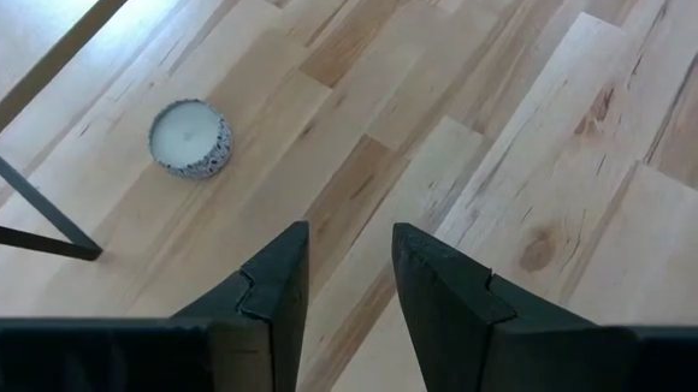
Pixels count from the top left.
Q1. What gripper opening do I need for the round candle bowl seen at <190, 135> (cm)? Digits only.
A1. 6.5

